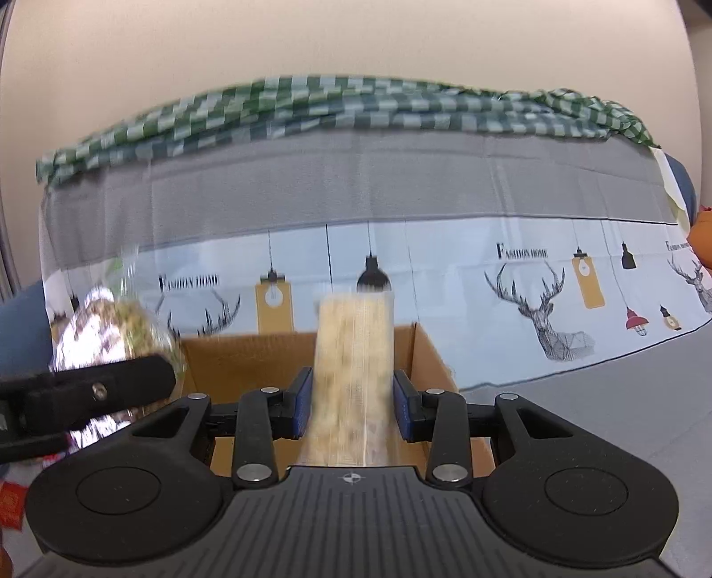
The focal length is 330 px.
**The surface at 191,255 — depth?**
53.5 centimetres

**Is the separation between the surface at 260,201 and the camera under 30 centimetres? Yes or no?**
no

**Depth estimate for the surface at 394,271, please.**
55.8 centimetres

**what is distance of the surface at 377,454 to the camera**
10.7 centimetres

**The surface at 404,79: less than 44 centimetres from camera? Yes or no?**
no

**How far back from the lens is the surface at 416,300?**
55.3 centimetres

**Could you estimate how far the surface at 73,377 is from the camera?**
7.7 centimetres

